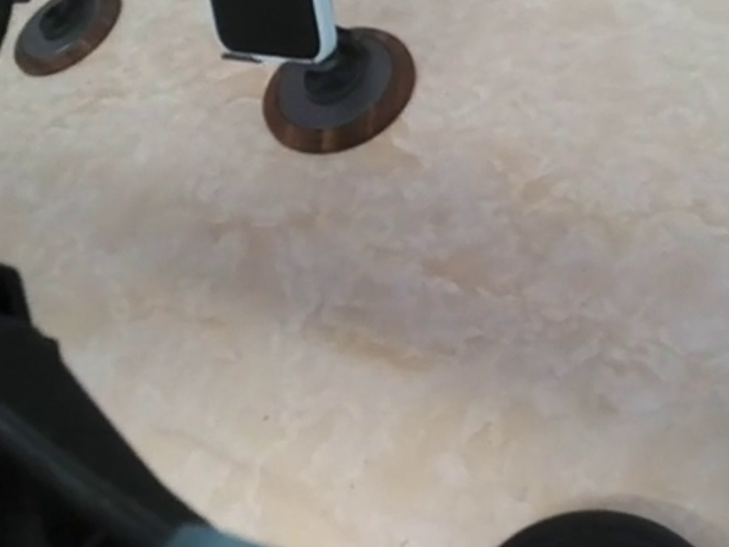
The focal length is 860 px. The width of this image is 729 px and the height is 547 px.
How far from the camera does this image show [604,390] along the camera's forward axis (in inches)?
14.35

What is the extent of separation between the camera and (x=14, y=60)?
2.120 feet

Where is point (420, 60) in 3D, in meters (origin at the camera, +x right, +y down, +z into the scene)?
(0.032, -0.126, 0.500)

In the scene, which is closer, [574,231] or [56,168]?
[574,231]

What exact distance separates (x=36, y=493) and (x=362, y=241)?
30.9 centimetres

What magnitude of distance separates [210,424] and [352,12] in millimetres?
277

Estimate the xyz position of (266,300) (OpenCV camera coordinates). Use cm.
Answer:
(-5.1, 1.4, 44.8)

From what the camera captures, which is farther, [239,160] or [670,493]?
[239,160]

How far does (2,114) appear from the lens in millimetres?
615

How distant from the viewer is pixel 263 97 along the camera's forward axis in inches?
20.76

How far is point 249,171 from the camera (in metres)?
0.50

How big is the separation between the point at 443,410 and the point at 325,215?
5.27 inches

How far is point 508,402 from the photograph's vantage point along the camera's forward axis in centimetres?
37.7

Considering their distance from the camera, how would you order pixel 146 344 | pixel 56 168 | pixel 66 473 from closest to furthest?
1. pixel 66 473
2. pixel 146 344
3. pixel 56 168

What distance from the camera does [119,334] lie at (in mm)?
469

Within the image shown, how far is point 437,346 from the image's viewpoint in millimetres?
402

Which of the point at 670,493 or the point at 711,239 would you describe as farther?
the point at 711,239

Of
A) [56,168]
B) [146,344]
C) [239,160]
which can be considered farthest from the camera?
[56,168]

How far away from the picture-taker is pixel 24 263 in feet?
1.72

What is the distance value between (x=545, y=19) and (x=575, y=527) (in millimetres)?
294

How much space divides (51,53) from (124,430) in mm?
323

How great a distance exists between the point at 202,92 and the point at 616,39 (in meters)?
0.26

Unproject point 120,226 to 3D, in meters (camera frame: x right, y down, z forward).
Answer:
(-0.146, -0.029, 0.512)
